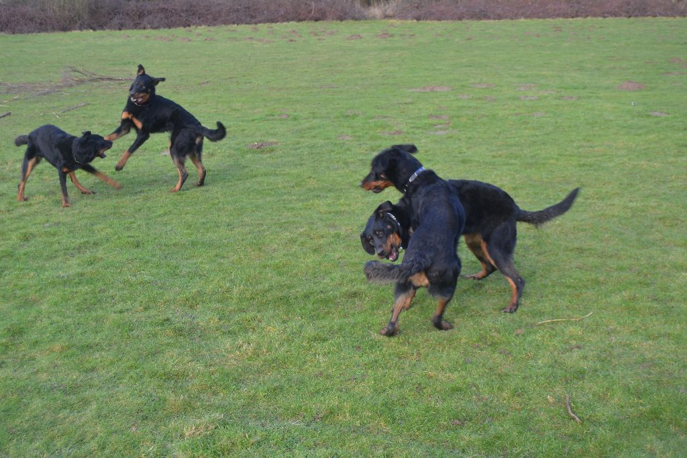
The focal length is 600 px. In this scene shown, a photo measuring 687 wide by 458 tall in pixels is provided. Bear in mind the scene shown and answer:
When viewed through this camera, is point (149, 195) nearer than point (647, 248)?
No

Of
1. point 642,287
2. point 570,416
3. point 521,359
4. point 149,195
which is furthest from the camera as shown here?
point 149,195

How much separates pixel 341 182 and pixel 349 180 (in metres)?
0.17

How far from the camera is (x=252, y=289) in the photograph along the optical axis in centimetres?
593

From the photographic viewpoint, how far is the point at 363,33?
2956cm

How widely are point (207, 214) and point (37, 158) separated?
9.62 ft

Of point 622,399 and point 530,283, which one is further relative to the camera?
point 530,283

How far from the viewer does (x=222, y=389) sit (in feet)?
14.0

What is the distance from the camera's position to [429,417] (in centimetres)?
393

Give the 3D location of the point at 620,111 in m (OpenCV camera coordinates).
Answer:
(6.90, -2.94, 14.95)

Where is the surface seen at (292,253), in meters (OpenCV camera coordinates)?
(-0.59, 0.28, 6.93)

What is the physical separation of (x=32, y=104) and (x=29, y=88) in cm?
271

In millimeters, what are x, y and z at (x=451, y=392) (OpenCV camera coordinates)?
(758, 1150, 4219)

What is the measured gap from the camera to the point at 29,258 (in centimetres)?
693

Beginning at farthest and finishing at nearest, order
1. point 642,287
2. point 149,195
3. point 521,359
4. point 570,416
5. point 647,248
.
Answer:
1. point 149,195
2. point 647,248
3. point 642,287
4. point 521,359
5. point 570,416

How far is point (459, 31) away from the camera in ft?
94.8

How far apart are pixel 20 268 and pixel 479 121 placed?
35.7 ft

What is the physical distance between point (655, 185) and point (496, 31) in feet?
69.7

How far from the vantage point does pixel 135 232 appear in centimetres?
771

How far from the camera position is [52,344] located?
4.91 m

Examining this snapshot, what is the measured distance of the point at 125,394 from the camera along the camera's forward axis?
420cm

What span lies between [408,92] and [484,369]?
14610mm
